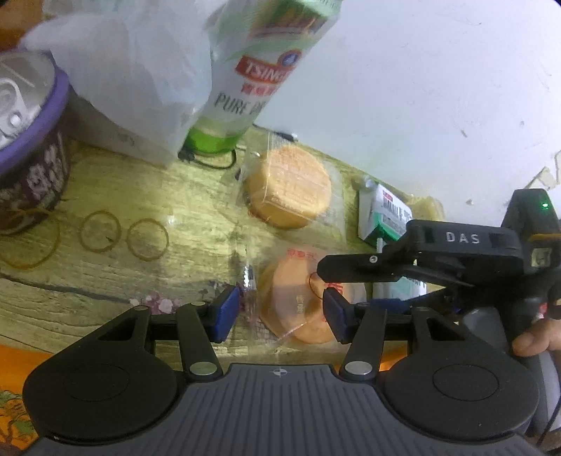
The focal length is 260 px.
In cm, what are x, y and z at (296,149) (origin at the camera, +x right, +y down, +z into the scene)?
(1.3, -6.9, 21.9)

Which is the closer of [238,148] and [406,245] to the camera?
[406,245]

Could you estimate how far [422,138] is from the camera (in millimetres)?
276

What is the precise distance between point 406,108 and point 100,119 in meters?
0.278

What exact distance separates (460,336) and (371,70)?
222mm

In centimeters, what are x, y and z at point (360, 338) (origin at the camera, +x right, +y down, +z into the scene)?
(2.5, 3.4, 7.5)

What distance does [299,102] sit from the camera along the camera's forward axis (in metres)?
0.233

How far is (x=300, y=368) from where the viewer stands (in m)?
0.062

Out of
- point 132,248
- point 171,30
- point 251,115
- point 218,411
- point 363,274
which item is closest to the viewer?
point 218,411

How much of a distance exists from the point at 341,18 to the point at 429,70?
0.337 ft

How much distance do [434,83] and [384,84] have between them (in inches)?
2.19

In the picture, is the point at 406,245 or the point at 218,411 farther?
the point at 406,245

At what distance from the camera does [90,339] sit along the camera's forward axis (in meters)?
0.061

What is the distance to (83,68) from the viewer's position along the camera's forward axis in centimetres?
8.4

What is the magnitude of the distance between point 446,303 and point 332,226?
143 mm

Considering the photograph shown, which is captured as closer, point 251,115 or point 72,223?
point 72,223

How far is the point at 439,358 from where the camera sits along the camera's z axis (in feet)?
0.188

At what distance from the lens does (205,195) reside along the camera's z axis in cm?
20.2

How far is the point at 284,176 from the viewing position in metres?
0.200

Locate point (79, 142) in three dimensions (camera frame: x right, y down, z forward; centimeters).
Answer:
(-15.7, -6.9, 15.2)

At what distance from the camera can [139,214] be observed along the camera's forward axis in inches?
6.55

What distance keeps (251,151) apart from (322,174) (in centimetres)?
7.4

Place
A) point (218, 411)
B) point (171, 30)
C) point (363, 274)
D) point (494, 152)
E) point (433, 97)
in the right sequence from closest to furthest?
point (218, 411) < point (171, 30) < point (363, 274) < point (433, 97) < point (494, 152)
